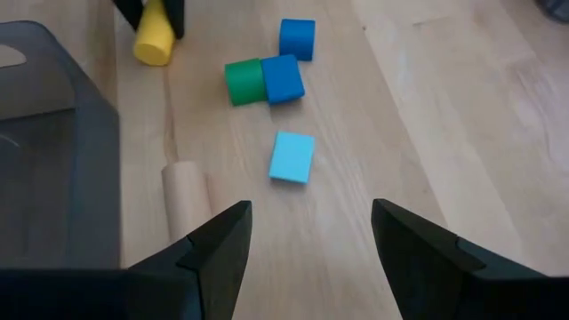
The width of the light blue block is 3 centimeters.
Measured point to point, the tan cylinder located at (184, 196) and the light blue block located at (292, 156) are 8 centimeters apart.
